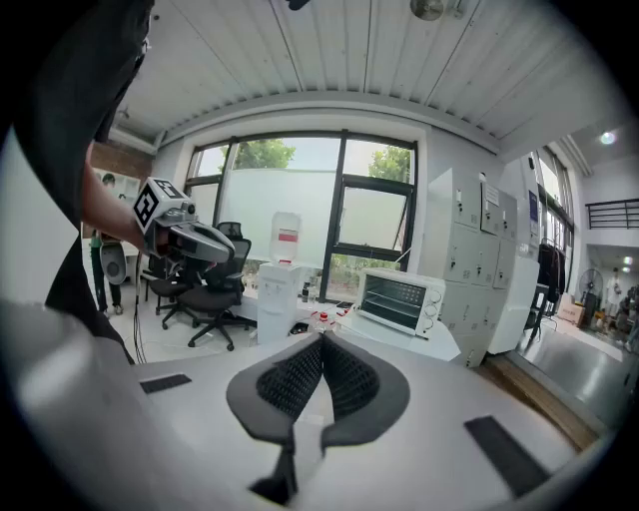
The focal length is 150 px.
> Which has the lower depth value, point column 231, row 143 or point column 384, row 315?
point column 384, row 315
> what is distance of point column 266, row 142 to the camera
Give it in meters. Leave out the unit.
1.97
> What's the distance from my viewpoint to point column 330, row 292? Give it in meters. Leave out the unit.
1.96
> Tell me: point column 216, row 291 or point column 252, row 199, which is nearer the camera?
point column 216, row 291
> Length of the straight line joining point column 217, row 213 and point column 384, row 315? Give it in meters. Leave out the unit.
2.56
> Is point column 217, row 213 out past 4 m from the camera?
no
